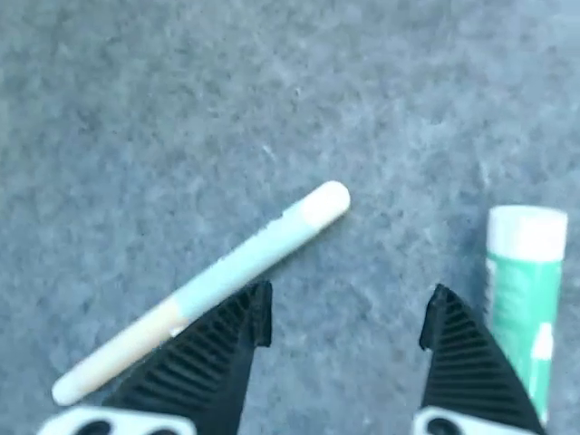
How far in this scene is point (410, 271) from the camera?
0.137m

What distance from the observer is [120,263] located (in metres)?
0.160

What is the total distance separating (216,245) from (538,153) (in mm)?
110

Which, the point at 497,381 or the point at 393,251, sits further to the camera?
the point at 393,251

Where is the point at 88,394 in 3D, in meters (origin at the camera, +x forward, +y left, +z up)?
(0.169, 0.088, -0.073)

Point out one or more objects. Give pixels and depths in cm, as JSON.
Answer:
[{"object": "pastel pen", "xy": [213, 286], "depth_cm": 14.4}, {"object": "green glue stick", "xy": [523, 281], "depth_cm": 11.3}]

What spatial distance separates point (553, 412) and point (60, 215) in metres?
0.195

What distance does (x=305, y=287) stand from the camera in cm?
14.5

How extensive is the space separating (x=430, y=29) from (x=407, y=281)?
0.080 m

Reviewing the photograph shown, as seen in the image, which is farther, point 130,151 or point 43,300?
point 43,300

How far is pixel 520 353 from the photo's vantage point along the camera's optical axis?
0.383ft

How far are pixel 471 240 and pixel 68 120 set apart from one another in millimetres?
152

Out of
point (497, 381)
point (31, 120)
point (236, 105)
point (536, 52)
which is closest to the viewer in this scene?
point (497, 381)

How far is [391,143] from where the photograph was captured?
0.432 feet

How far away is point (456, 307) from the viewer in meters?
0.111

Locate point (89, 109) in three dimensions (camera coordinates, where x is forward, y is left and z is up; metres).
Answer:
(0.152, 0.078, 0.040)

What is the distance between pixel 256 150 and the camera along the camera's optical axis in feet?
0.461

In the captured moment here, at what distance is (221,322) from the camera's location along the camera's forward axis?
0.106m
